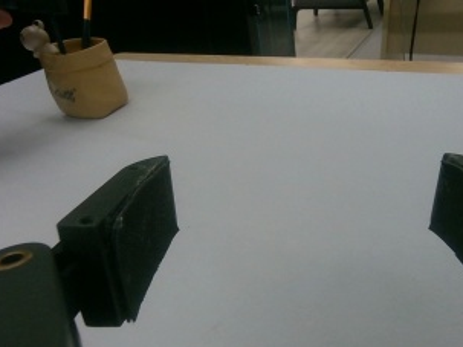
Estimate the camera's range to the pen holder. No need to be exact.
15 in
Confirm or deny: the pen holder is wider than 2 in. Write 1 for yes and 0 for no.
1
